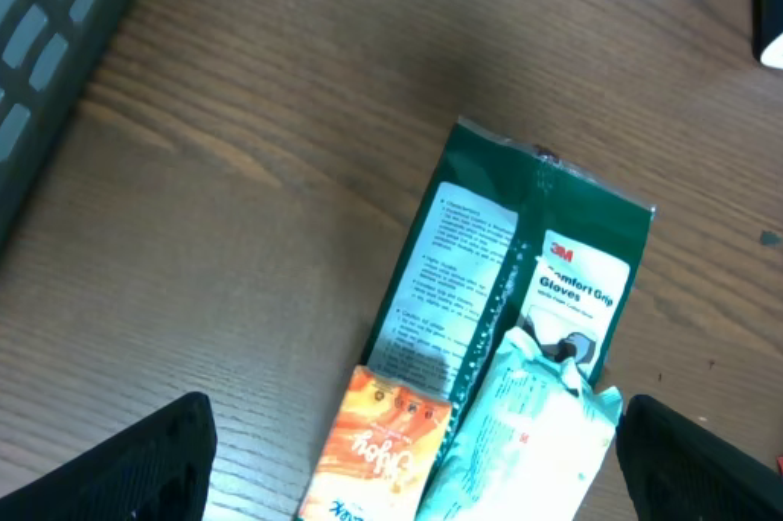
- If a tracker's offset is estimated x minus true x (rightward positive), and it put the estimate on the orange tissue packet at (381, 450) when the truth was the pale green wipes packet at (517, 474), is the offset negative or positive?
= negative
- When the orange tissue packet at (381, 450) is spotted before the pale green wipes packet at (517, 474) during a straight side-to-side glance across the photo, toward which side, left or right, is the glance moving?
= right
